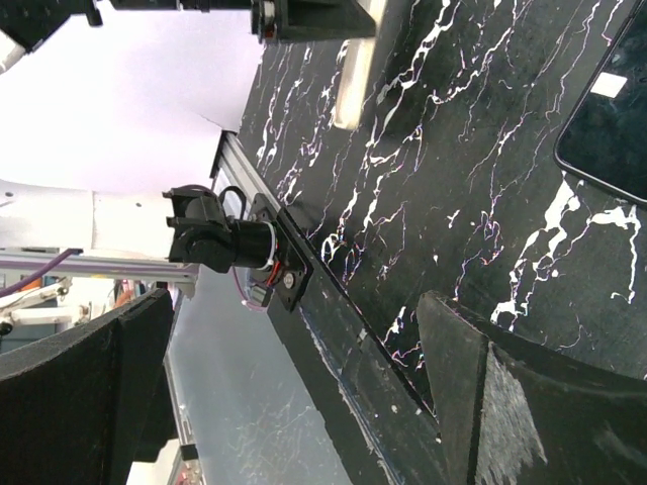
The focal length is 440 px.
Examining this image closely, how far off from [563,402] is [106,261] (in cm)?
85.7

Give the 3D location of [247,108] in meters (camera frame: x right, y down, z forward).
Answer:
(-0.129, -0.225, 0.736)

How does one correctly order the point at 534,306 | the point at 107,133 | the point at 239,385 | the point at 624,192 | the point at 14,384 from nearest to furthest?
the point at 14,384 < the point at 624,192 < the point at 534,306 < the point at 239,385 < the point at 107,133

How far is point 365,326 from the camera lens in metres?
0.421

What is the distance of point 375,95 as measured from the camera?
440 millimetres

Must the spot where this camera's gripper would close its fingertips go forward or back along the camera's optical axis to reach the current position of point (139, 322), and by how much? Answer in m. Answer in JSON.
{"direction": "back", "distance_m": 0.031}

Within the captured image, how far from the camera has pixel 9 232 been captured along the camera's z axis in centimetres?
41.5

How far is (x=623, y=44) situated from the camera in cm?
23.9

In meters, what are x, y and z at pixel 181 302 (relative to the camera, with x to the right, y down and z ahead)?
(-0.317, 0.134, 0.970)

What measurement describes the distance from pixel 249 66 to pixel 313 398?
0.555 meters

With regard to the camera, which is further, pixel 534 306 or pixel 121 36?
pixel 121 36

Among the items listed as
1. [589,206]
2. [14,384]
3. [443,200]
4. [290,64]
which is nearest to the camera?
[14,384]

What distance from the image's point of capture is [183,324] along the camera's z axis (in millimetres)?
933

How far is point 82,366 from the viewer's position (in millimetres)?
88

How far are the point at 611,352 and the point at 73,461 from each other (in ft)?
0.846

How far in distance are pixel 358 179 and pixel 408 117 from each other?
83 millimetres

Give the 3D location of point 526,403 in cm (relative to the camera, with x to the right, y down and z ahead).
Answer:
(3.5, 2.8, 7.5)

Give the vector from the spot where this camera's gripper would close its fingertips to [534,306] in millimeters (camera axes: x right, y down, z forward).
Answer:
(144, 22, 130)

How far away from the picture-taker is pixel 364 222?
0.434 metres

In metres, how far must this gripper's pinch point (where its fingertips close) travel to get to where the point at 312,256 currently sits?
0.367

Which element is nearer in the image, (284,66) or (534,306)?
(534,306)

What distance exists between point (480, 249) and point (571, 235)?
65 millimetres

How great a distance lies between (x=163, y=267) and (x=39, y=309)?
760 mm

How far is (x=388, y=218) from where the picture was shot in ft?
1.330

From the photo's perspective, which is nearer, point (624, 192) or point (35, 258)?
point (624, 192)

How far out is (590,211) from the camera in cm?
25.6

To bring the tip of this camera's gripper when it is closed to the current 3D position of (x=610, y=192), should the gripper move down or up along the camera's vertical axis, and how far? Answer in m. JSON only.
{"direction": "up", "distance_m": 0.046}
